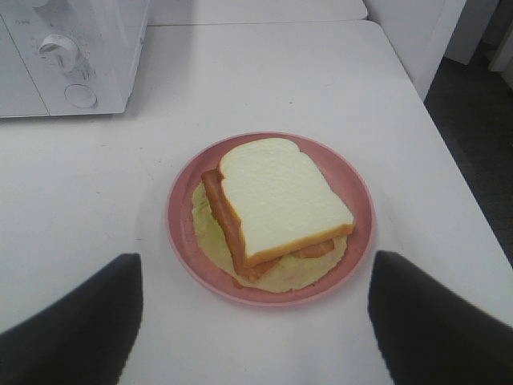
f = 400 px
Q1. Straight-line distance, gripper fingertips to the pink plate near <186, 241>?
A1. 11.0 inches

